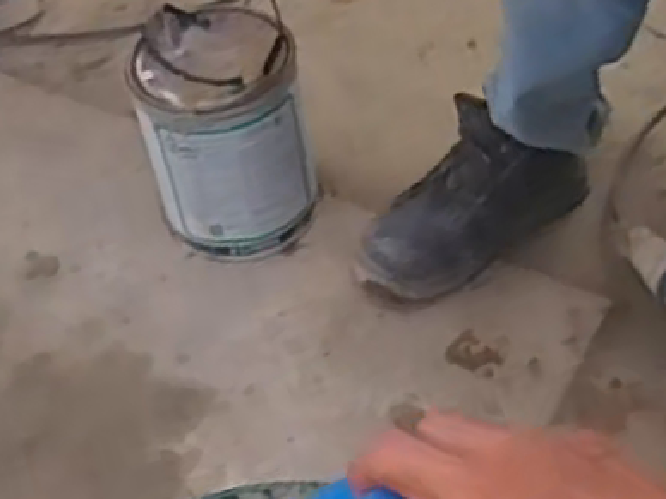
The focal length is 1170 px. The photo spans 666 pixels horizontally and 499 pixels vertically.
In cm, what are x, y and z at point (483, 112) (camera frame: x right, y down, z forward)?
(14.3, -13.1, 110.5)

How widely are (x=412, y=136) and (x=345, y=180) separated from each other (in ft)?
0.31

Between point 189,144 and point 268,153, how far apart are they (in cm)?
8.0

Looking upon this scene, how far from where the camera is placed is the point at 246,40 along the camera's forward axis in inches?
43.41

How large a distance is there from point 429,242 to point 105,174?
0.41m

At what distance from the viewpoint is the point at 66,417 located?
1.10 metres

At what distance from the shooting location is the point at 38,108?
1412 mm

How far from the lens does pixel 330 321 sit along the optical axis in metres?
1.15

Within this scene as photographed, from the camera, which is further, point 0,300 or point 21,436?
point 0,300

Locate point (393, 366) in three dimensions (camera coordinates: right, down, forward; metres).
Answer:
(0.058, 0.110, 1.101)

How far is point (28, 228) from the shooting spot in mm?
1269

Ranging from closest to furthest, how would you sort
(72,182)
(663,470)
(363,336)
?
(663,470) < (363,336) < (72,182)

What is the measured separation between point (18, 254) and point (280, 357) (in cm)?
32.0

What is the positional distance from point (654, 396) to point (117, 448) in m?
0.49

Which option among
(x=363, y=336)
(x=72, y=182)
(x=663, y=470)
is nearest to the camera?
(x=663, y=470)

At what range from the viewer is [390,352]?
3.644ft

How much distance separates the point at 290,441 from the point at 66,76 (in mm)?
621

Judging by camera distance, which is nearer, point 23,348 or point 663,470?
point 663,470

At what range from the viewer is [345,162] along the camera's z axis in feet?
4.31

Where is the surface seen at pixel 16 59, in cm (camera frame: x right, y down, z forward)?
(-40.1, -24.1, 148.9)

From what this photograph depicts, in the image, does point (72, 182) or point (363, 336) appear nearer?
point (363, 336)

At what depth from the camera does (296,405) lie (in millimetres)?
1087

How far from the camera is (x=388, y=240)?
3.686 feet
